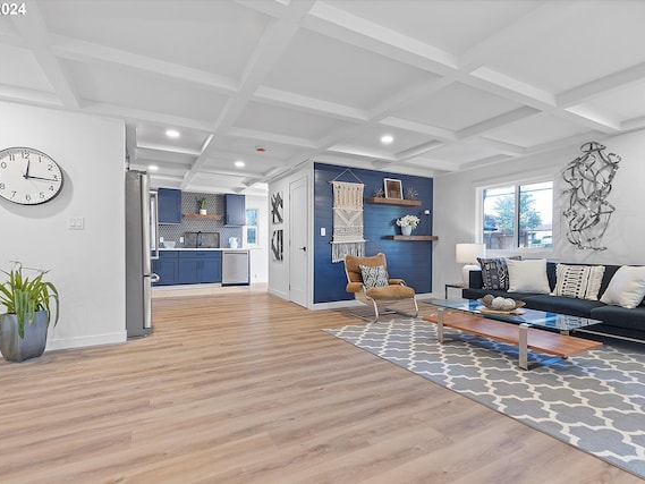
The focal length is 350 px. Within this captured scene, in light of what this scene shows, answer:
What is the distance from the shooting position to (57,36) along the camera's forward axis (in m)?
2.44

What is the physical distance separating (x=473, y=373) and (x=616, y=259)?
2.88 m

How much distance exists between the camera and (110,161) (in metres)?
3.71

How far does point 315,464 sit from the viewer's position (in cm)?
163

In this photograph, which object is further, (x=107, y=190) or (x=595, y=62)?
(x=107, y=190)

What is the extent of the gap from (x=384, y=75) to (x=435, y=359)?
2.50 meters

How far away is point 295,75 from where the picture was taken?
2934 millimetres

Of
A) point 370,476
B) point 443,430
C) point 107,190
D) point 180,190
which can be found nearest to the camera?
point 370,476

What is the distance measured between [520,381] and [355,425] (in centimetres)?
142

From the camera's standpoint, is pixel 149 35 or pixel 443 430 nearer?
pixel 443 430

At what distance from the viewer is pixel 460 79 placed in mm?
2765

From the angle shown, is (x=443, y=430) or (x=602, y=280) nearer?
(x=443, y=430)

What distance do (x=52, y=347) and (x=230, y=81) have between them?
3026mm

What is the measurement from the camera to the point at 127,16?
7.25ft

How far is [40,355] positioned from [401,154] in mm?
5009

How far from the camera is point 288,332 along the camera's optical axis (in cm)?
409

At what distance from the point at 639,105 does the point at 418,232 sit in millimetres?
3676

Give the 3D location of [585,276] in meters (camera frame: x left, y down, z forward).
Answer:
(-3.08, 0.40, 3.94)

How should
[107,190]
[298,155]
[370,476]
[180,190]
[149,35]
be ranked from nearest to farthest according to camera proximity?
1. [370,476]
2. [149,35]
3. [107,190]
4. [298,155]
5. [180,190]

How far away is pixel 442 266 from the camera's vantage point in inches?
258

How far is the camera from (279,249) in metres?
6.85

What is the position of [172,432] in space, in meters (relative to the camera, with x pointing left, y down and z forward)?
(0.81, 1.04, 1.93)

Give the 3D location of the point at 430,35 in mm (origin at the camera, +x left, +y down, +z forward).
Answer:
(-742, -1415, 2357)
